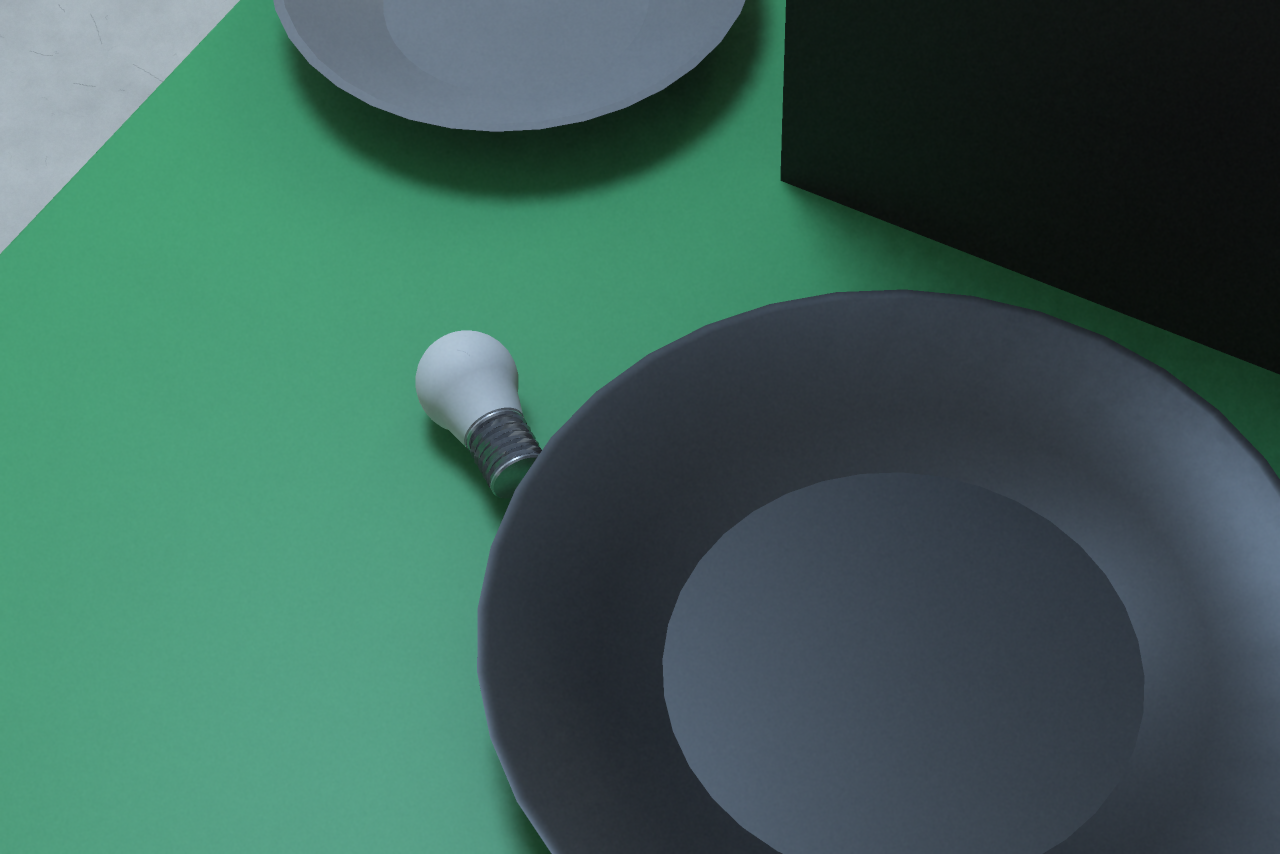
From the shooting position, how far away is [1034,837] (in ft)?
1.953

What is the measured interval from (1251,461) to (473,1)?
0.915 feet

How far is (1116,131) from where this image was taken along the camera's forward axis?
2.108 feet

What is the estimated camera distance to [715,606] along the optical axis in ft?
2.084

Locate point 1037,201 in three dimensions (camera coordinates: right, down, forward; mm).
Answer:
(106, -60, 677)

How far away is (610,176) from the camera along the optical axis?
0.728 m

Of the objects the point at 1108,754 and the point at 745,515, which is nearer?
the point at 1108,754

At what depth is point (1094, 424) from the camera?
0.652 metres

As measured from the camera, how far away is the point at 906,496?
654mm

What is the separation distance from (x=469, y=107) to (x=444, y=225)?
0.037m

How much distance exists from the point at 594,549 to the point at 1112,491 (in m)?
0.133

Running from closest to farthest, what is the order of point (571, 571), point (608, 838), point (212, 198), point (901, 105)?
point (608, 838)
point (571, 571)
point (901, 105)
point (212, 198)

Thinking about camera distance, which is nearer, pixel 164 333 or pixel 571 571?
pixel 571 571

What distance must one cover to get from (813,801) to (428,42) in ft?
0.904

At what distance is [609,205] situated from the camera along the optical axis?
72.1 centimetres

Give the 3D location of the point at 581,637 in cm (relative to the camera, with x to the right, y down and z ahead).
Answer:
(-1.4, 5.2, 62.1)

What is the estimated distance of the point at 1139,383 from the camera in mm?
650

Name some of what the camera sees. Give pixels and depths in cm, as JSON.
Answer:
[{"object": "bulb", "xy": [479, 405], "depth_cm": 65.2}]
